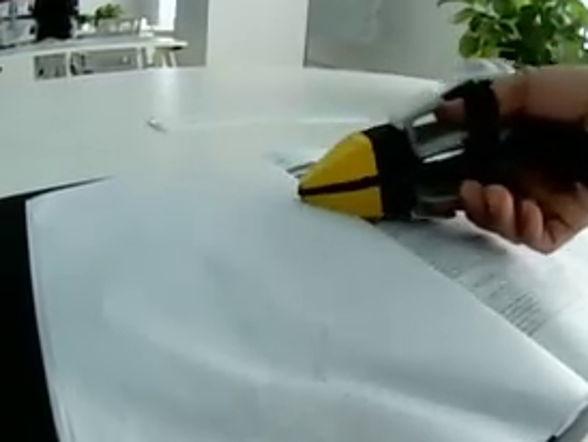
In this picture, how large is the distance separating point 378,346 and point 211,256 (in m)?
0.098

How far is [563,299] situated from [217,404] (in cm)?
19.0

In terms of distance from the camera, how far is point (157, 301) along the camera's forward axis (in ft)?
0.616

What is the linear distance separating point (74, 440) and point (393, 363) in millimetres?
117

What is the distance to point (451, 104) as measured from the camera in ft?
0.834

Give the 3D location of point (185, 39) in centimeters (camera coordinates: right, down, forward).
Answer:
(-69.5, -125.0, 284.0)

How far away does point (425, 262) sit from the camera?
0.231 metres

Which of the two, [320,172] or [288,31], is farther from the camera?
[288,31]

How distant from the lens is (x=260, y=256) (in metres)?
0.228

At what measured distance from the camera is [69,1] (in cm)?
366.4

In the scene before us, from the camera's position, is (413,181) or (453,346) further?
(413,181)

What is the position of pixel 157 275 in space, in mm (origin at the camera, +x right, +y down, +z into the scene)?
(-64, 25, 206)

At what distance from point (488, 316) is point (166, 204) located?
0.649ft

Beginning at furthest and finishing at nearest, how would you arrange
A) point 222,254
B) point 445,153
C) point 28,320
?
point 445,153 > point 222,254 > point 28,320

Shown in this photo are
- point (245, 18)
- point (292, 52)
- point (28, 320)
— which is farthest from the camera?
point (292, 52)

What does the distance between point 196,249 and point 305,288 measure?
63 mm

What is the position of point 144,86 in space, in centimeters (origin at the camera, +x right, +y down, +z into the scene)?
(-25.1, -23.9, 73.3)

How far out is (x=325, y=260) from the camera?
227 mm

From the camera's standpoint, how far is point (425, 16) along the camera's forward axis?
2.831 m

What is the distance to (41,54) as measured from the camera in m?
1.933

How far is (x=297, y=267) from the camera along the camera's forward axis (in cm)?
22.0

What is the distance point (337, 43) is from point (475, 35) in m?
2.798

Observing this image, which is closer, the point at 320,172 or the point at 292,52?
the point at 320,172
